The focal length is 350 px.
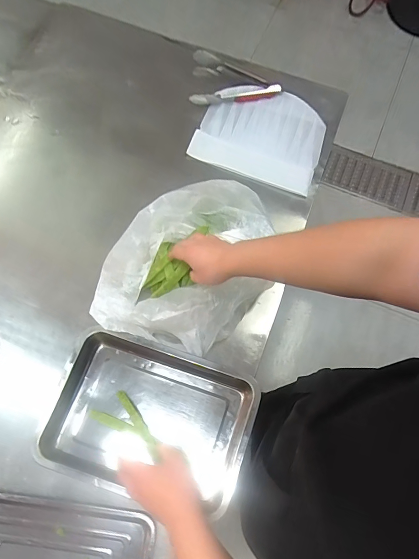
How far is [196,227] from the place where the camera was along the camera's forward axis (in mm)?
724

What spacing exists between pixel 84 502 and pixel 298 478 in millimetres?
433

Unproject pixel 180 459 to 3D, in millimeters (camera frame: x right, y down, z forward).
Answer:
(-40, 246, 445)

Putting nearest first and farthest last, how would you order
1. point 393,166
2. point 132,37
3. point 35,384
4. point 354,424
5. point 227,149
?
1. point 354,424
2. point 35,384
3. point 227,149
4. point 132,37
5. point 393,166

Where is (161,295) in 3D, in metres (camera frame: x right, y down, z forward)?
(-0.092, 0.038, 0.686)

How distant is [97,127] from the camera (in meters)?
0.878

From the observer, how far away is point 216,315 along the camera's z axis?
2.039 ft

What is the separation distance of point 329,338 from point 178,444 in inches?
43.97

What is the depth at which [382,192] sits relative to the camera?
195.3 cm

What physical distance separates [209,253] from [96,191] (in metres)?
0.383

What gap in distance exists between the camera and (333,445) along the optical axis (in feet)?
1.014

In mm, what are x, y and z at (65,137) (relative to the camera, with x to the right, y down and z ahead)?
(-324, -306, 875)

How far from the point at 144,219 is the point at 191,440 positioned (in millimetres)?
443

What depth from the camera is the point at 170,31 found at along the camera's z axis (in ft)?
8.260

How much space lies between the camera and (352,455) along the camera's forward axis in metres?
0.282

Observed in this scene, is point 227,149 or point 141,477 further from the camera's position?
point 227,149

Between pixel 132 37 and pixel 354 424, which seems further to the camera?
pixel 132 37

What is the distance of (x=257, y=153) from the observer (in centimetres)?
88.9

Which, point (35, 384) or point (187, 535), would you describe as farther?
point (35, 384)

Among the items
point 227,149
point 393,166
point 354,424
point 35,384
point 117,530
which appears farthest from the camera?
point 393,166

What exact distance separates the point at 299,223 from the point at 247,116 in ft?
0.998

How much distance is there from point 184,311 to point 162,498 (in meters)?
0.292

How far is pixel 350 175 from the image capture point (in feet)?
6.509
